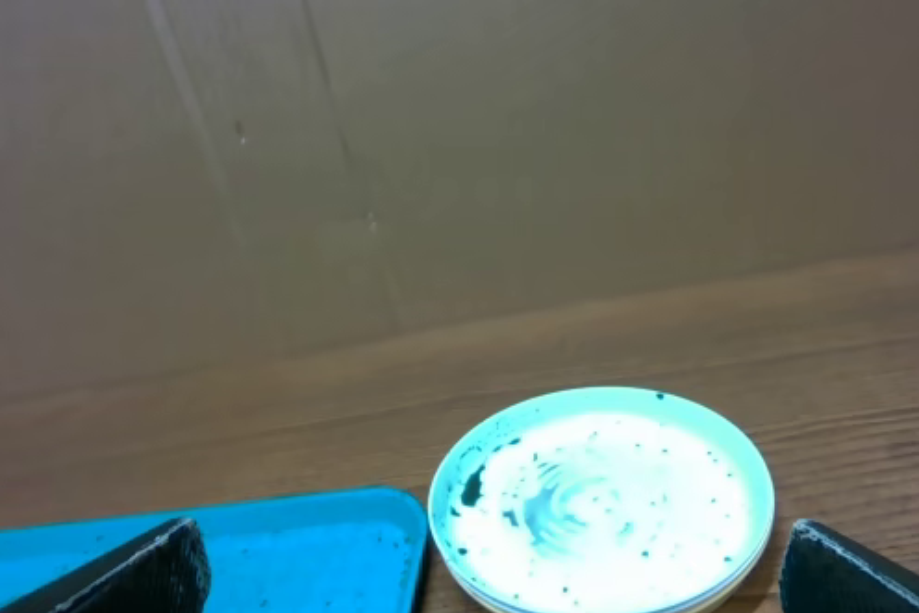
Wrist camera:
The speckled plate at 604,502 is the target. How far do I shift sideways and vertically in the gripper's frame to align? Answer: right: 2.5 in; down: 6.3 in
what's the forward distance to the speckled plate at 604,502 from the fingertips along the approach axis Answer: 7.8 in
